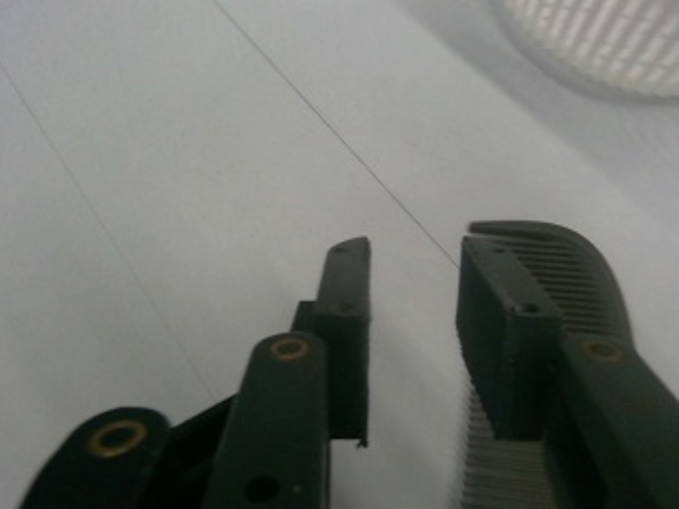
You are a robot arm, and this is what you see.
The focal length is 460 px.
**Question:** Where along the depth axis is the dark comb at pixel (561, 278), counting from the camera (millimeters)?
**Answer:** Its depth is about 154 mm.

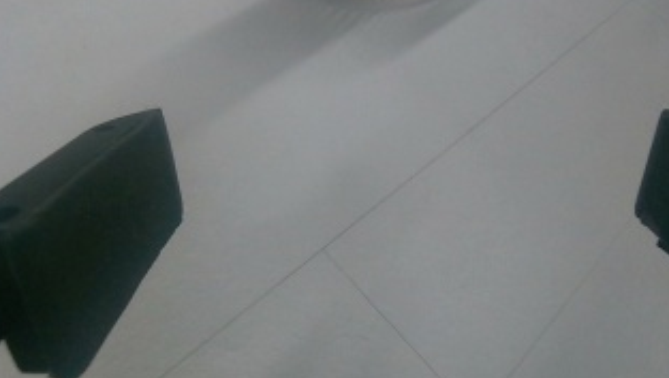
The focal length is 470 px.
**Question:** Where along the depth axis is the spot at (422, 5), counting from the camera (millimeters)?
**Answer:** Its depth is about 295 mm.

